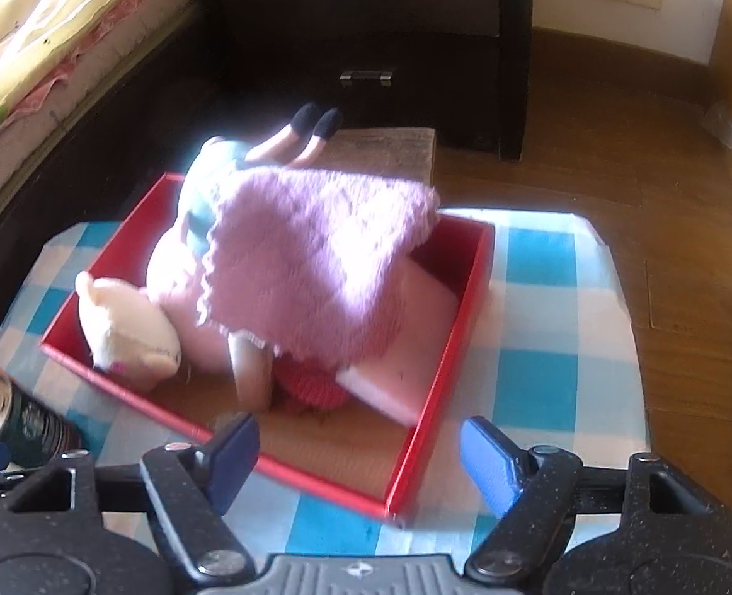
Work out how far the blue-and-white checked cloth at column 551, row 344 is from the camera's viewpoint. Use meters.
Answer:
About 0.31 meters.
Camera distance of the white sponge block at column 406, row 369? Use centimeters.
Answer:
The camera is 27 centimeters from the white sponge block at column 406, row 369.
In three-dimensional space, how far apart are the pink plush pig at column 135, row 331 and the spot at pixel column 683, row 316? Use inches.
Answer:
Around 27 inches, point to point.
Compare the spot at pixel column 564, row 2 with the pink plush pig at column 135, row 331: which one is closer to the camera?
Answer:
The pink plush pig at column 135, row 331, it seems.
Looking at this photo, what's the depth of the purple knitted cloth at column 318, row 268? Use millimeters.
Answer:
It's roughly 254 millimeters from the lens.
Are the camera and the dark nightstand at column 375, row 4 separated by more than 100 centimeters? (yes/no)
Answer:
No
